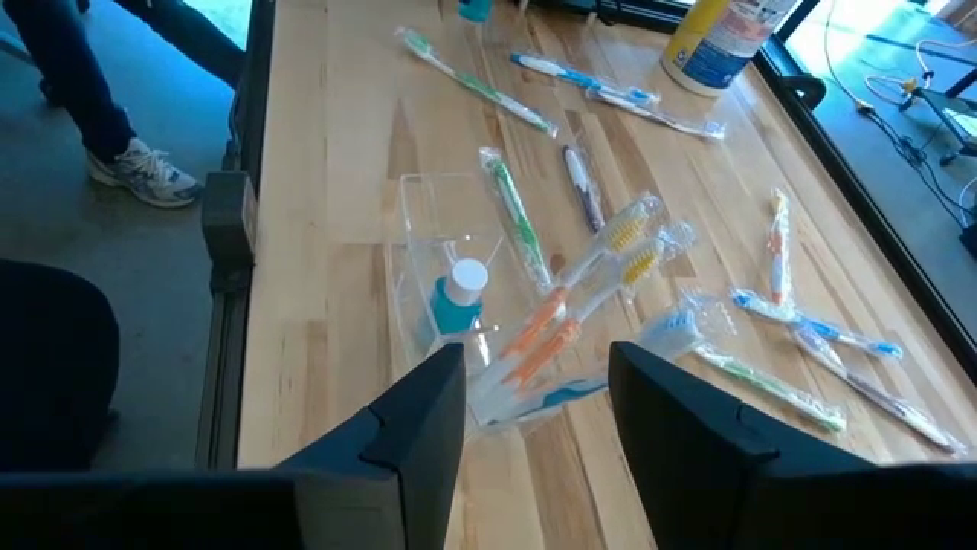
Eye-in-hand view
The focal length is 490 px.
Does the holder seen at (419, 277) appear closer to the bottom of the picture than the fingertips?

No

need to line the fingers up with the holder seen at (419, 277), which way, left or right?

Left

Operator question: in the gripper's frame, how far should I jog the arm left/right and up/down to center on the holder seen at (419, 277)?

Left 0.073 meters and down 0.087 meters

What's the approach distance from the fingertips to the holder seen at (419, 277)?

0.273 meters

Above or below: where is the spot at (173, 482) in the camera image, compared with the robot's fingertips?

Below

